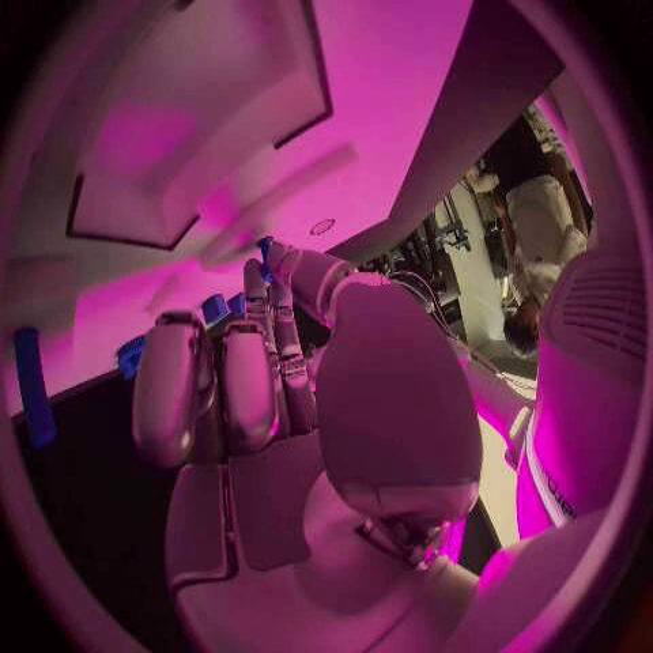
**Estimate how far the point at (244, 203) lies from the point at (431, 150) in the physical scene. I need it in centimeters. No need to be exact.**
My estimate is 14 centimeters.

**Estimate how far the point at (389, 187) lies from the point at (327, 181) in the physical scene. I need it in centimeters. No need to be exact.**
My estimate is 8 centimeters.

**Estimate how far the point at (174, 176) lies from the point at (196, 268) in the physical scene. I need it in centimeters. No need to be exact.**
My estimate is 8 centimeters.

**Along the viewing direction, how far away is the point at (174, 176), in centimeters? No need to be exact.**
Its depth is about 3 centimeters.

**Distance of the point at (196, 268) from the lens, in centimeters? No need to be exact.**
Close to 10 centimeters.

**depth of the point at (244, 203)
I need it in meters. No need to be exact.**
Close to 0.08 meters.

